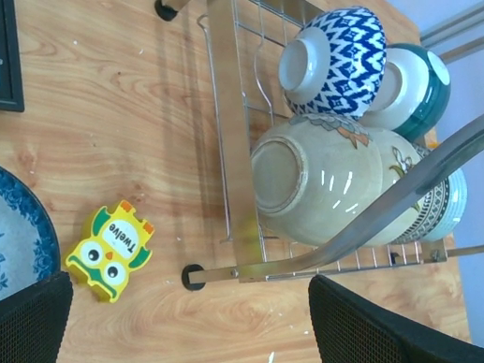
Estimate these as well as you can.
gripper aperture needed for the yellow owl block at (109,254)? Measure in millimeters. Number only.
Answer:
51
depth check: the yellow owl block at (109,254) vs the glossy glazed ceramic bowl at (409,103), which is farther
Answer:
glossy glazed ceramic bowl
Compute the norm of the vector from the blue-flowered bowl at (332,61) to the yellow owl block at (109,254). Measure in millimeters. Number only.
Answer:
255
